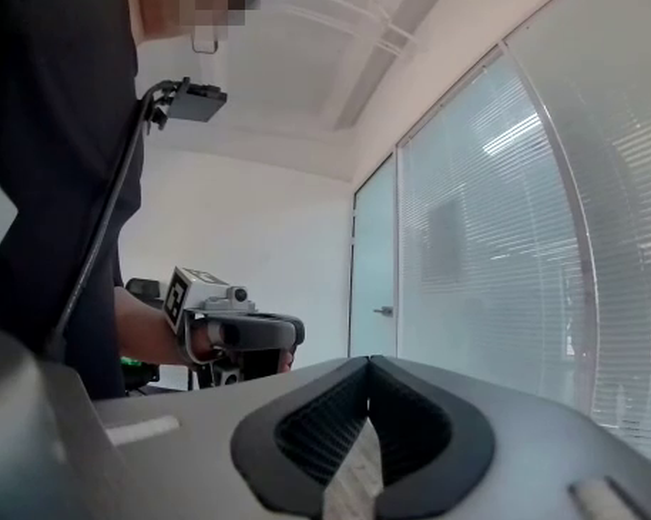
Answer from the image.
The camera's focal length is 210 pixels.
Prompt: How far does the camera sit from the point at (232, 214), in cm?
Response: Approximately 206.6 cm.

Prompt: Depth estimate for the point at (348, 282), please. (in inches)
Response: Approximately 86.1 in.

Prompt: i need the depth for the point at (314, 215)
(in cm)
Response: Approximately 224.9 cm.

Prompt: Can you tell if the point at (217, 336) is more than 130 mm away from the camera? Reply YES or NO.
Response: YES.

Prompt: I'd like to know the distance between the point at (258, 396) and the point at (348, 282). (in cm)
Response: Approximately 213.9 cm.

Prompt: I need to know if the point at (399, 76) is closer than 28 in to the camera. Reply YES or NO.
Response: NO.

